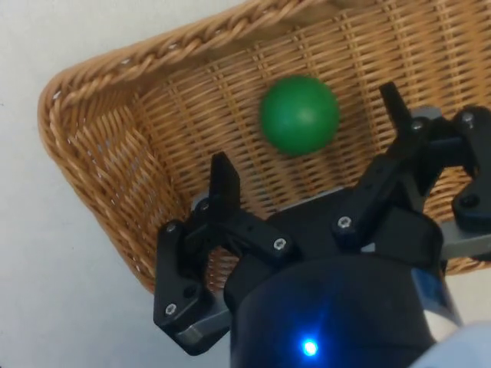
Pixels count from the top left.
<question>hey, in this photo is the small green ball on the left or right side of the basket near (135, 119)?</question>
<answer>right</answer>
<question>Is the small green ball thinner than 7 cm across?</question>
<answer>yes</answer>
